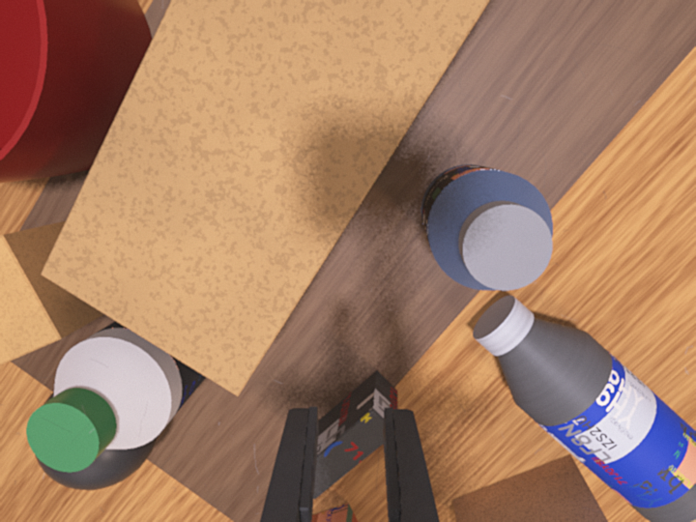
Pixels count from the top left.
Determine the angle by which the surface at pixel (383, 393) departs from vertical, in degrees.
approximately 0 deg
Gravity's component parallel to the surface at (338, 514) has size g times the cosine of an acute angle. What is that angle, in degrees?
approximately 0 deg
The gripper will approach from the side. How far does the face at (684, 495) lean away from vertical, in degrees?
approximately 88 deg
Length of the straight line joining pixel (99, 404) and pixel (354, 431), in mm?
approximately 124 millimetres
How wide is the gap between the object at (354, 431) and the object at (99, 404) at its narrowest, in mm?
approximately 69 millimetres
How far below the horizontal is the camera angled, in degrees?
approximately 76 deg
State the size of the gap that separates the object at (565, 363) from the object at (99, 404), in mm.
approximately 142 millimetres
